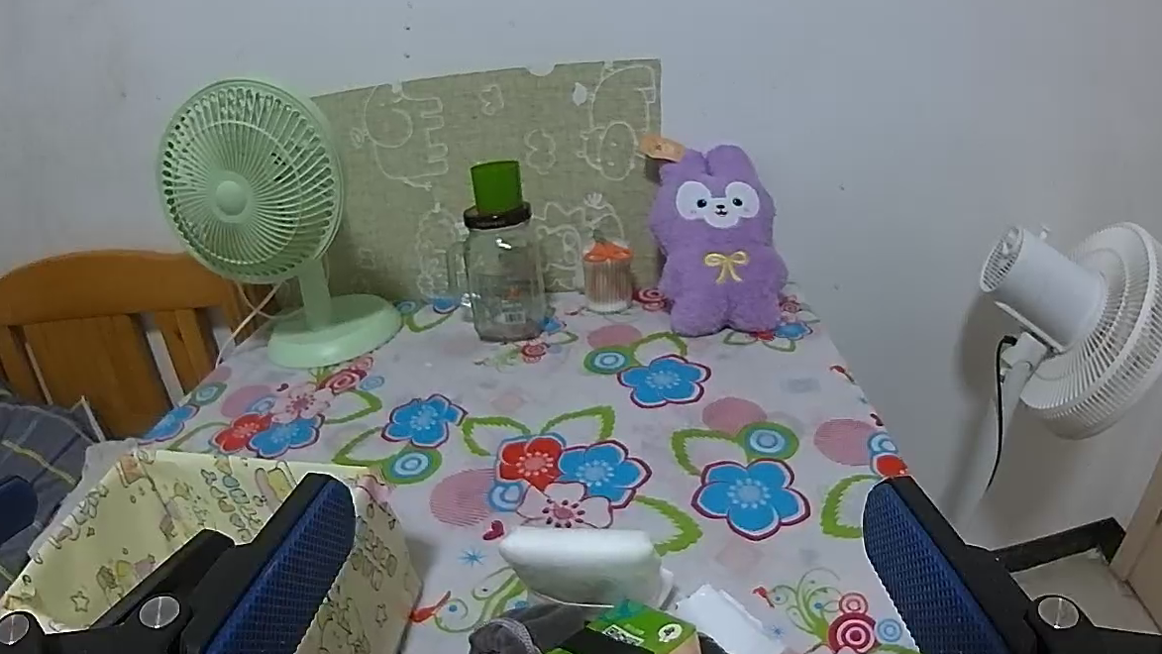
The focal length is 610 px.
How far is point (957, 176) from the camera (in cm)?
71.3
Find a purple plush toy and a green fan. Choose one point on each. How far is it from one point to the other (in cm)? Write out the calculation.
Purple plush toy: pixel (710, 219), depth ≈ 63.6 cm
Green fan: pixel (248, 161), depth ≈ 49.2 cm
Offset in the image plane ≈ 44.9 cm
Depth offset = 63.6 − 49.2 = 14.4 cm
Distance = √(offset in the image plane² + depth offset²) = √(44.9² + 14.4²) = 47.2 cm
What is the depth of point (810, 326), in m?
0.638
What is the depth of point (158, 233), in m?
0.752
